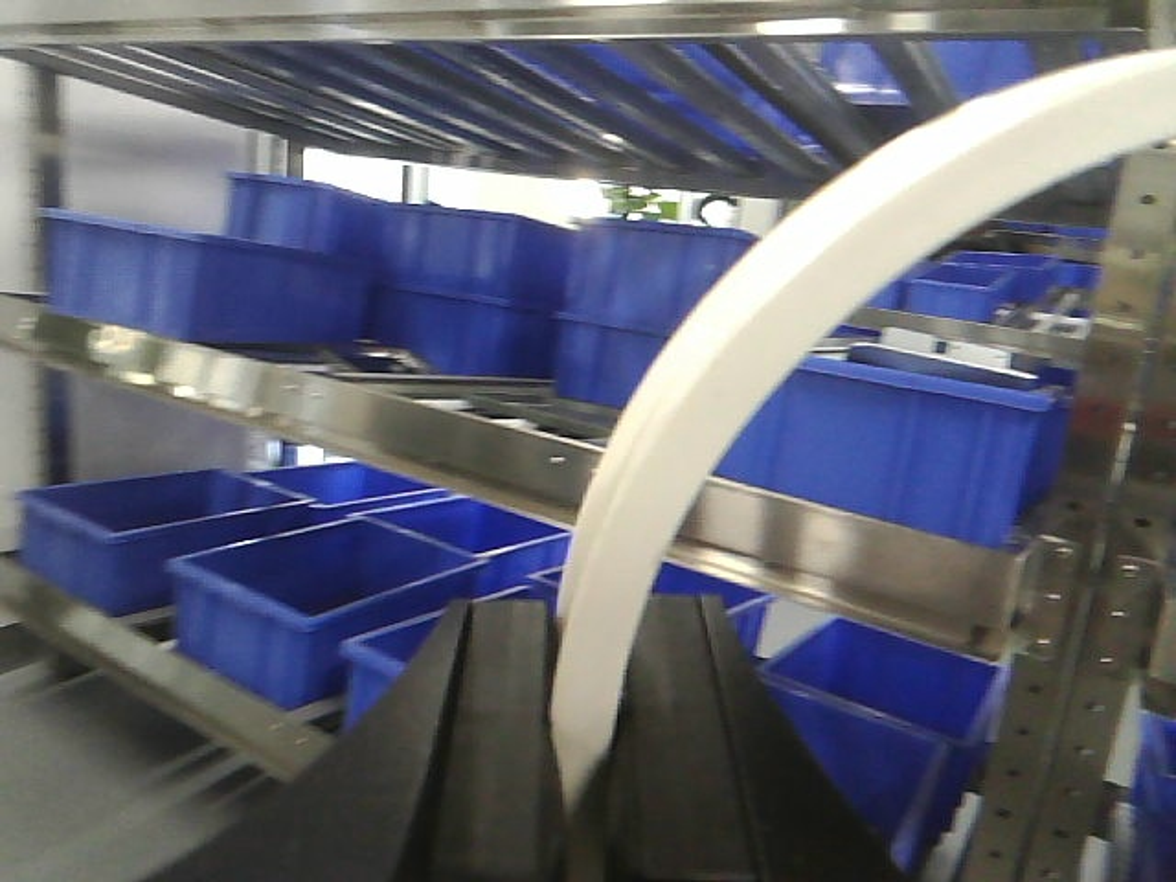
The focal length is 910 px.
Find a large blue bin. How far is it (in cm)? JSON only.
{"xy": [169, 283], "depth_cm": 143.1}
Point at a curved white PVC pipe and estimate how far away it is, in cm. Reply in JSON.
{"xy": [1035, 133], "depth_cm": 8.4}
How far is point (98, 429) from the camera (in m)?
2.078
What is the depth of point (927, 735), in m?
1.359
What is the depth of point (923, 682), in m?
1.791
